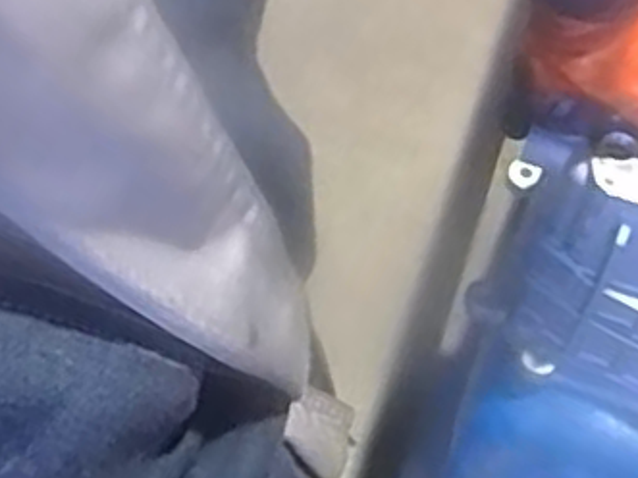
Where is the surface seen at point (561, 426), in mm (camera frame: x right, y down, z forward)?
(148, 115, 653)

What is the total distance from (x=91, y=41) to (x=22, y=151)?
0.065ft

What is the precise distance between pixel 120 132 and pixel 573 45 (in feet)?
1.147

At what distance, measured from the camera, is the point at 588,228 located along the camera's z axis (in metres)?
0.552

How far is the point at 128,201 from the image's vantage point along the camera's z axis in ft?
0.597

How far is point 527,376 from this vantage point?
2.153ft

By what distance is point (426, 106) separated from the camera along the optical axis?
153.0cm

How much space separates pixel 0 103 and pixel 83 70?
1.3 cm

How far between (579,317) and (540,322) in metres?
0.030

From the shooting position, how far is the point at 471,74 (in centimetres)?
154.4

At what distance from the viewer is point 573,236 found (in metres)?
0.566

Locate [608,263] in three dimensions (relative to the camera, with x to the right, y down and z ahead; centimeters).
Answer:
(15.2, 1.3, 56.2)

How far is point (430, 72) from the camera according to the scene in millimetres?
1534

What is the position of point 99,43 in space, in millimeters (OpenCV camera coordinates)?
(-32, -29, 159)

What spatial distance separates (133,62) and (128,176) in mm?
20

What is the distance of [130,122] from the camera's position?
0.171 meters

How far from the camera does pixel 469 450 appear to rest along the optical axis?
2.306 ft
